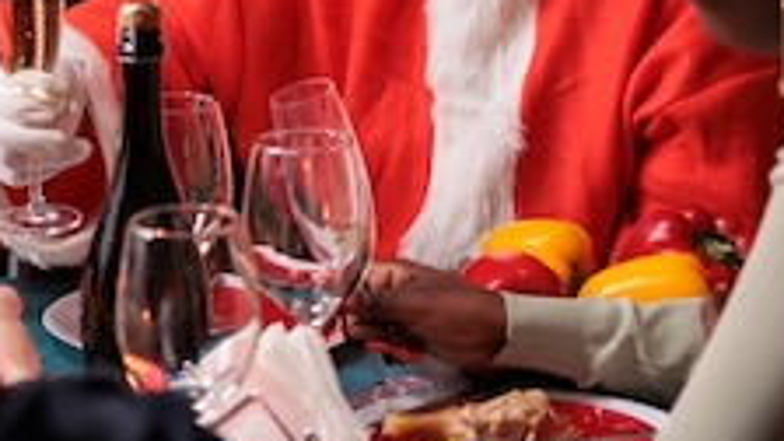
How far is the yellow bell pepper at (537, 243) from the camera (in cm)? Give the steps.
Endpoints: (490, 233), (593, 272)
Actual size ≈ 8.7 cm
Apparent size = √((593 - 490)² + (272 - 233)²) = 110 px
Focal length ≈ 2540 px
Depth = focal length · actual size / apparent size = 2540 · 8.7 / 110 = 200.9 cm
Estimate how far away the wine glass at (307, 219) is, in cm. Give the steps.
Endpoints: (317, 128), (317, 332)
Actual size ≈ 13.6 cm
Apparent size = 332 - 128 = 204 px
Depth = focal length · actual size / apparent size = 2540 · 13.6 / 204 = 169.3 cm
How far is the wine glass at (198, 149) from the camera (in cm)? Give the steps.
Endpoints: (190, 91), (206, 203)
Actual size ≈ 8.3 cm
Apparent size = √((206 - 190)² + (203 - 91)²) = 113 px
Depth = focal length · actual size / apparent size = 2540 · 8.3 / 113 = 186.6 cm
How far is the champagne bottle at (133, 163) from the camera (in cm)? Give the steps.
Endpoints: (158, 8), (107, 370)
Actual size ≈ 26.6 cm
Apparent size = √((158 - 107)² + (370 - 8)²) = 366 px
Depth = focal length · actual size / apparent size = 2540 · 26.6 / 366 = 184.6 cm
